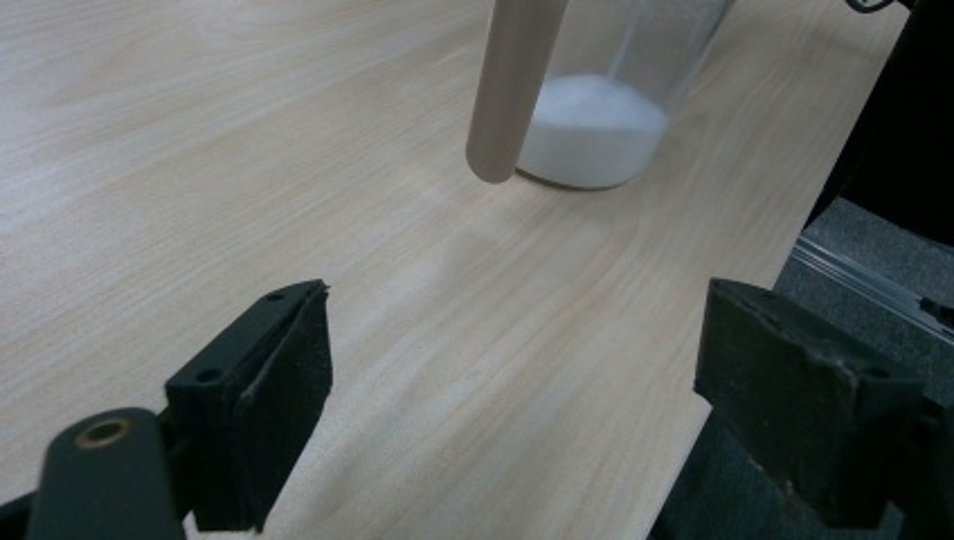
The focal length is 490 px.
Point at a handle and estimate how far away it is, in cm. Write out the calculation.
Location: (507, 79)
Edges: (481, 76), (537, 94)
Span in the image = √((537 − 481)² + (94 − 76)²) = 59 px
True span ≈ 1.6 cm
Distance from the camera = focal length × true span ÷ span in the image = 490 × 1.6 ÷ 59 = 13.3 cm
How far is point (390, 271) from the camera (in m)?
0.156
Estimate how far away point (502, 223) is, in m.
0.177
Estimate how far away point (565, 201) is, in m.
0.189
